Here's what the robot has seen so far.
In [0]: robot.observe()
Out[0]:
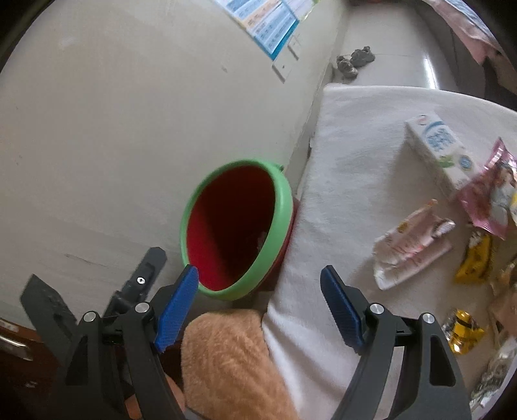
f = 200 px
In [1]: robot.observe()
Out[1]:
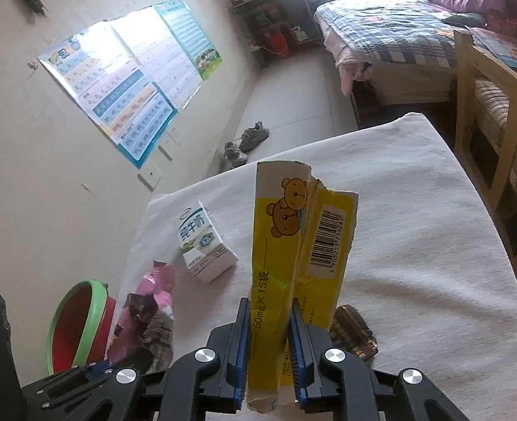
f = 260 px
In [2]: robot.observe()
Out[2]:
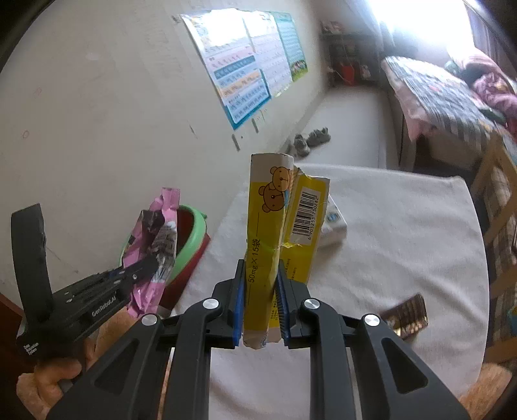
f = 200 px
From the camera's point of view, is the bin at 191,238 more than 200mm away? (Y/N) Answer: Y
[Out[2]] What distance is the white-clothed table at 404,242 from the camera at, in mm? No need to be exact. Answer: Somewhere near 257mm.
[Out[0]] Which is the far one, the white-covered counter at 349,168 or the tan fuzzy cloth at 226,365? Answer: The farther one is the white-covered counter.
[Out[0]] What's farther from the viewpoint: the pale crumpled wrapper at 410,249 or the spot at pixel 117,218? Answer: The spot at pixel 117,218 lies farther out.
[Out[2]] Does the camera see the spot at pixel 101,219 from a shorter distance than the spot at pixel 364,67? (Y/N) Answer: Y
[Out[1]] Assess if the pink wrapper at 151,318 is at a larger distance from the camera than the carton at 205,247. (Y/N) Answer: N
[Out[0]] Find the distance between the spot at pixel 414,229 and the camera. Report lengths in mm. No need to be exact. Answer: About 158mm from the camera.
